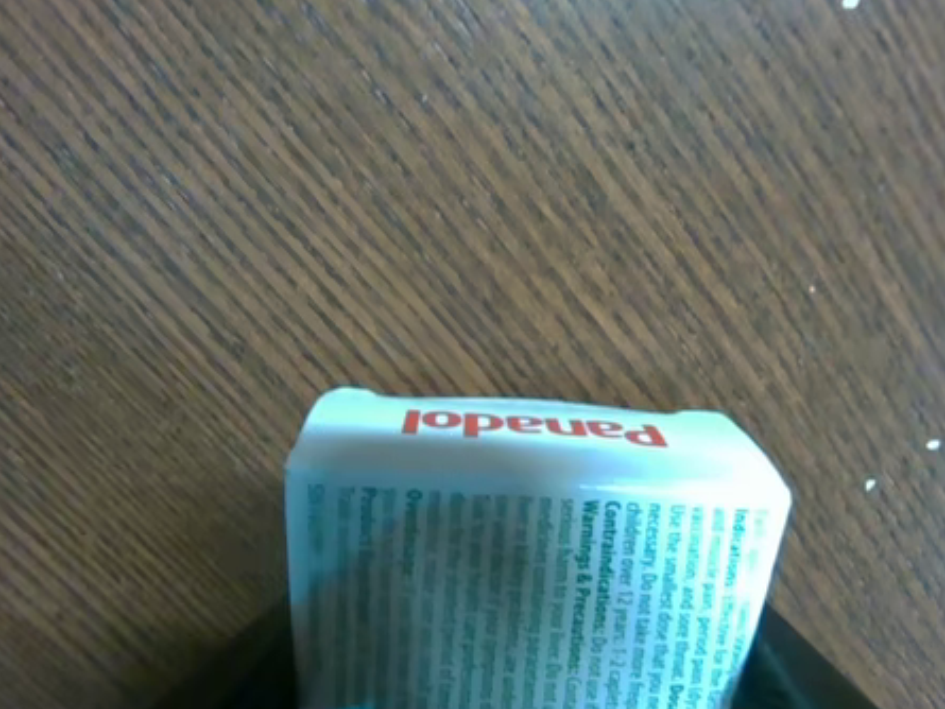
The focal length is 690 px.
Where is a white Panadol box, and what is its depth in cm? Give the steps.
Pixel: (534, 538)
Edge pixels: (289, 573), (771, 573)
Size in pixels = 771 − 289 = 482 px
Physical size ≈ 4.7 cm
Depth = focal length × physical size / size in pixels = 690 × 4.7 / 482 = 6.7 cm
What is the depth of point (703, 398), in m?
0.09
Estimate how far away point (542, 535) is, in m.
0.07
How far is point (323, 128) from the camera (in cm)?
8.5
